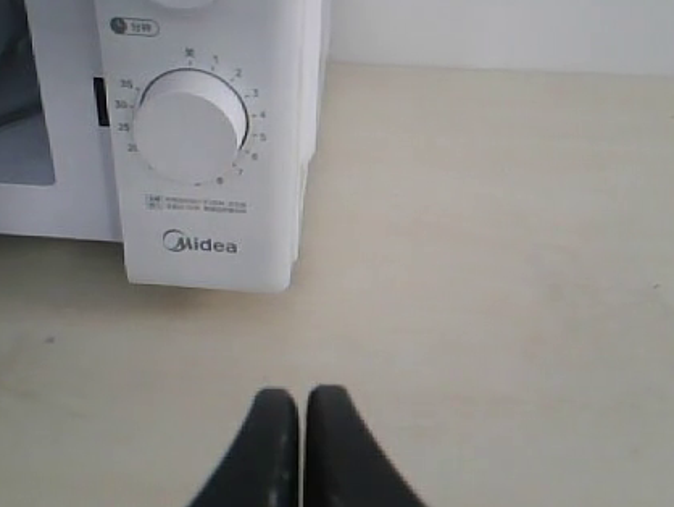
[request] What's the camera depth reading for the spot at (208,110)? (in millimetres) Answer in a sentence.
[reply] It's roughly 316 millimetres from the lens.
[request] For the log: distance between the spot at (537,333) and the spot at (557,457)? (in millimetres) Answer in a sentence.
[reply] I'd say 80 millimetres.
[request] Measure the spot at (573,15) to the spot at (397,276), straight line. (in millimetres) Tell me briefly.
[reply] 323 millimetres or so.
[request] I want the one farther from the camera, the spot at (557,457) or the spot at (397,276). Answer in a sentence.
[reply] The spot at (397,276) is the more distant one.
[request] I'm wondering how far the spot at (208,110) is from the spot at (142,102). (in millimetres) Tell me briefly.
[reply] Best guess: 28 millimetres.
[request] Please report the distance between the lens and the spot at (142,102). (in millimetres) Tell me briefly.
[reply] Depth: 320 millimetres.
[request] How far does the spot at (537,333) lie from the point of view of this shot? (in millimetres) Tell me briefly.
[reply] 409 millimetres.
